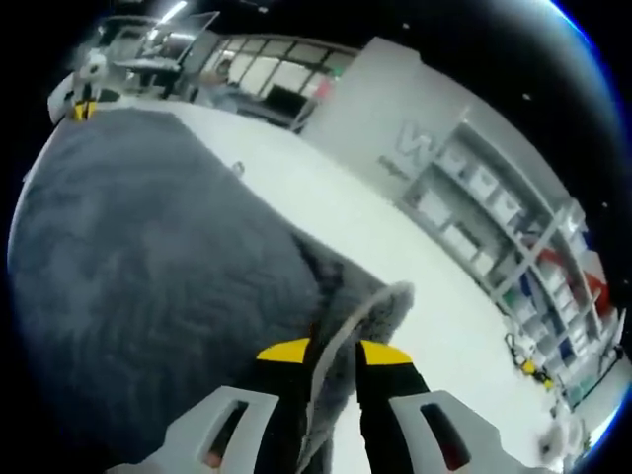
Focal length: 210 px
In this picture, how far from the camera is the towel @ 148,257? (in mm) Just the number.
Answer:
109
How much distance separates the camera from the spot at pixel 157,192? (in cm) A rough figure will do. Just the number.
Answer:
16
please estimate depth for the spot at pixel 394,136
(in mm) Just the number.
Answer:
2356
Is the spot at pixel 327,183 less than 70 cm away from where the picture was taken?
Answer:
Yes.
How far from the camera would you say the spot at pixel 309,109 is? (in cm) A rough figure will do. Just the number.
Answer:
243
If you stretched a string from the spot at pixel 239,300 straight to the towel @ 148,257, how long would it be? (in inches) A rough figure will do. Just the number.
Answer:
3
